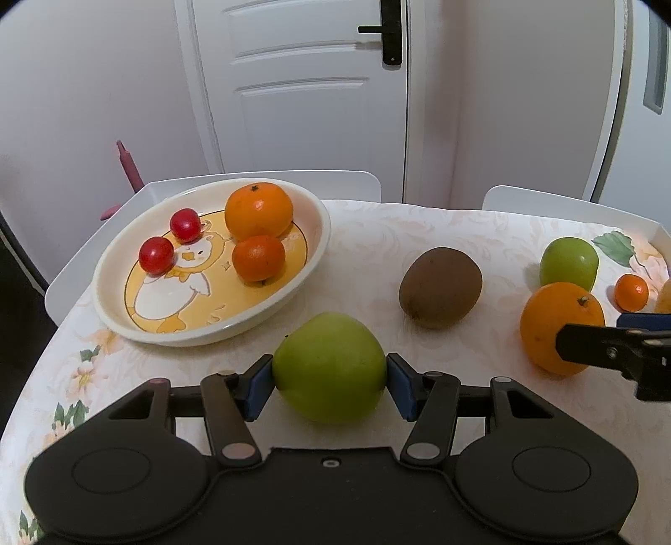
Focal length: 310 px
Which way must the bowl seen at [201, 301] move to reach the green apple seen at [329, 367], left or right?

right

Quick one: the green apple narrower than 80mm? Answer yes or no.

Yes

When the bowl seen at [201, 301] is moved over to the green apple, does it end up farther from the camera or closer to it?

closer

